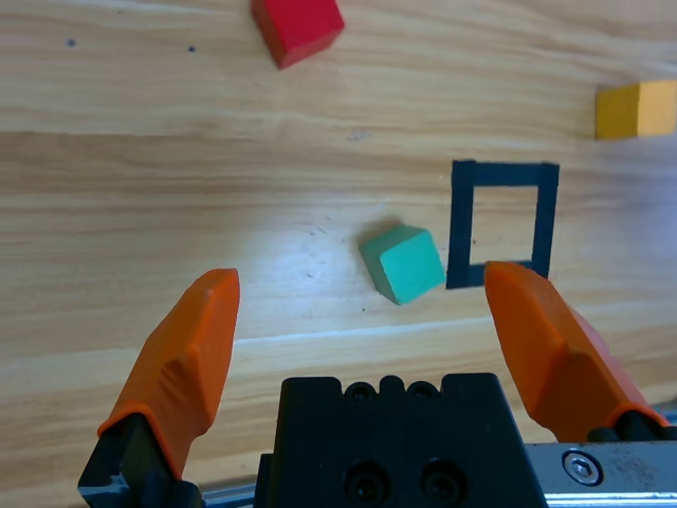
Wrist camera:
how wide the green cube near (402, 264) is?
a) 0.077 m b) 0.051 m c) 0.173 m d) 0.115 m
b

Can you tell me whether the red cube near (297, 28) or the green cube near (402, 264) is closer to the camera?
a) the green cube b) the red cube
b

